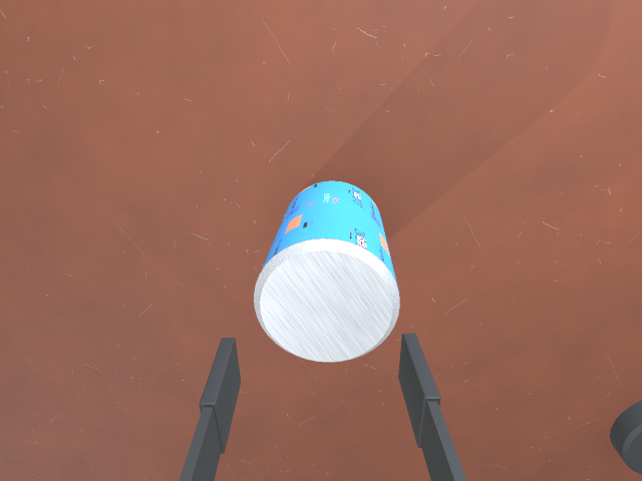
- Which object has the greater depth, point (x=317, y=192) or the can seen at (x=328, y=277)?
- Point (x=317, y=192)
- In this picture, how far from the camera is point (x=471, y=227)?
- Approximately 0.280 m
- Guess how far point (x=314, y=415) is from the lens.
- Approximately 0.370 m
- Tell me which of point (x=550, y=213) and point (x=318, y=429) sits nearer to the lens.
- Point (x=550, y=213)
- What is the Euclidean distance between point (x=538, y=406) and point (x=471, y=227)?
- Approximately 0.198 m
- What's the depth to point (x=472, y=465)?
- Approximately 0.386 m
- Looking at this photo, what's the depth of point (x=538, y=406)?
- Approximately 0.348 m
